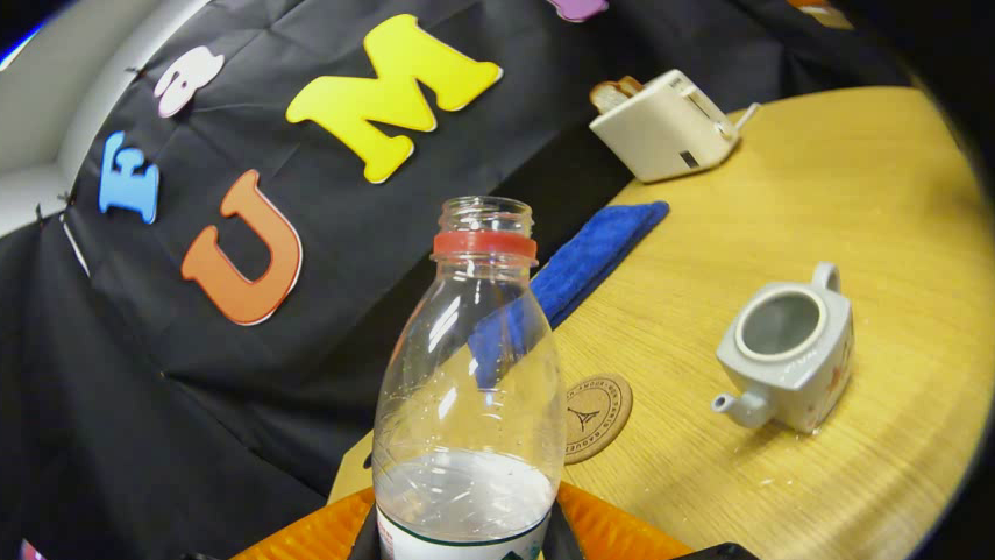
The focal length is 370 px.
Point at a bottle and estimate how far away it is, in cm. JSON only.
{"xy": [470, 426], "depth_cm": 9.1}
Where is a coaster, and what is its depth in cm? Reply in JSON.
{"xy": [599, 397], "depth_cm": 27.3}
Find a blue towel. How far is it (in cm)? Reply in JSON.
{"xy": [620, 225], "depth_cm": 45.0}
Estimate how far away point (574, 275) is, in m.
0.457
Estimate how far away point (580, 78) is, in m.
0.506
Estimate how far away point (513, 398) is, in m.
0.093
